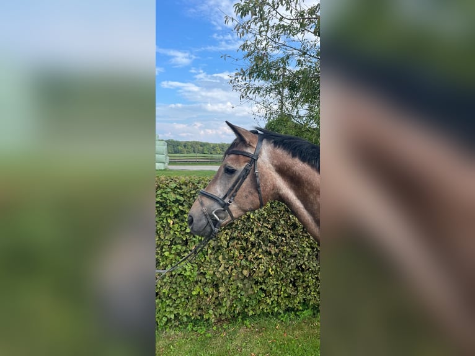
Edge to edge, how wide is the horse?
about 0.71 meters

If I'm looking through this camera, how far away is the horse?
about 1.74 meters

